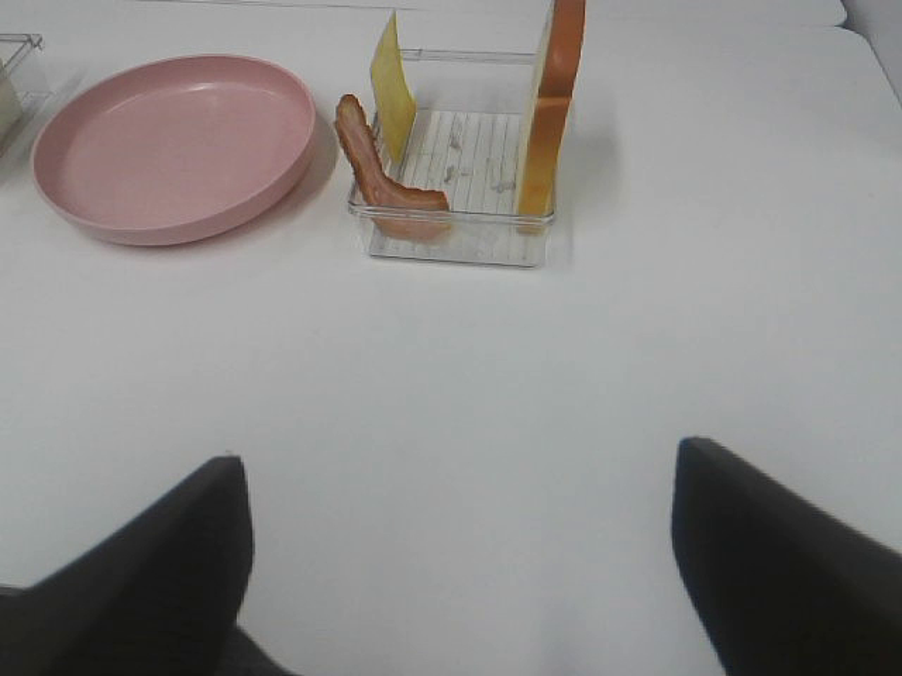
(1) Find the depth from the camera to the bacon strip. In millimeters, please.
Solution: 460 mm
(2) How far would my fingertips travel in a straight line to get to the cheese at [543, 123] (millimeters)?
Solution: 337 mm
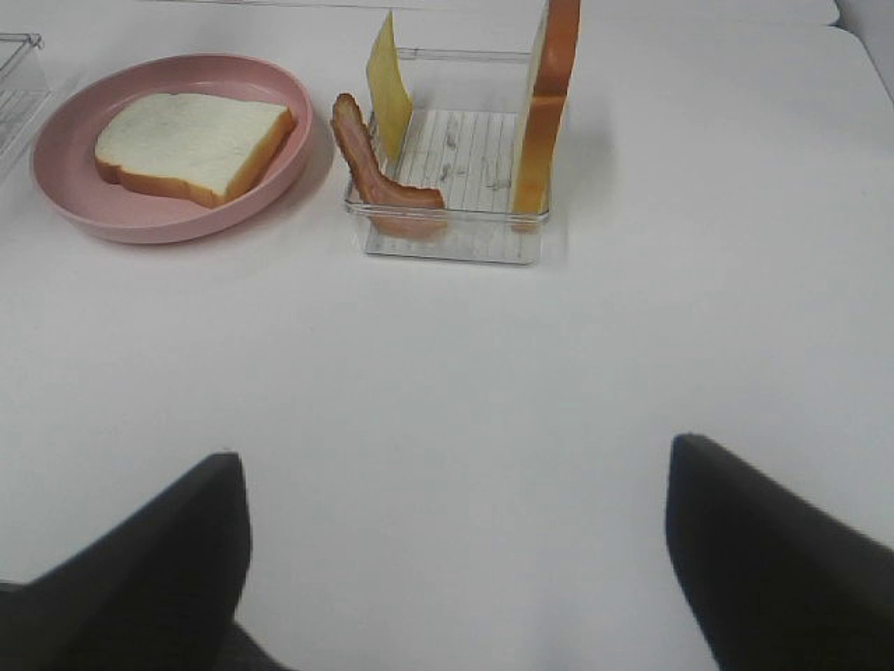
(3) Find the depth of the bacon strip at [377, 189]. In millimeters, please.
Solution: 460 mm
